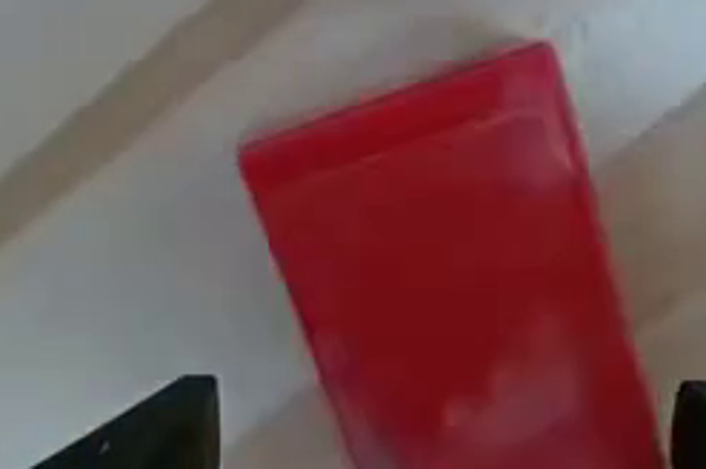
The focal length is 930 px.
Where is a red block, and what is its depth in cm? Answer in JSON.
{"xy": [427, 195], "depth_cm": 10.2}
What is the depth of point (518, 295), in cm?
10.5
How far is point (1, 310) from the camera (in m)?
0.114
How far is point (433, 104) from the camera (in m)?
0.100
